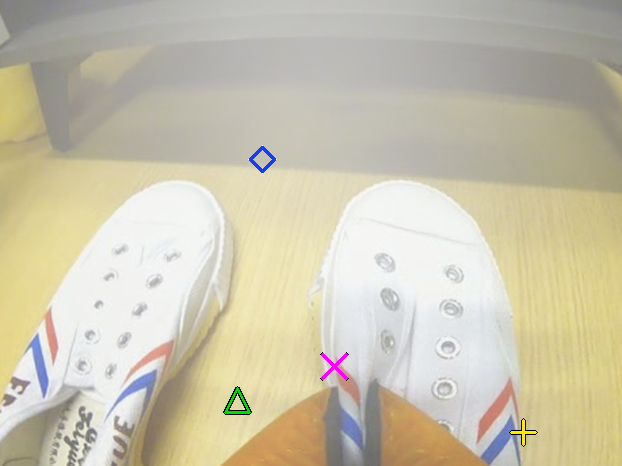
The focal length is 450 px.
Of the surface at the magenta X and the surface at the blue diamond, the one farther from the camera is the surface at the blue diamond.
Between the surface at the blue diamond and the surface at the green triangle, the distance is 173 millimeters.
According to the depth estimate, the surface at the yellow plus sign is 152 millimeters from the camera.
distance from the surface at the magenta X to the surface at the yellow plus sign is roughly 95 millimeters
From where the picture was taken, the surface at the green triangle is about 181 millimeters away.
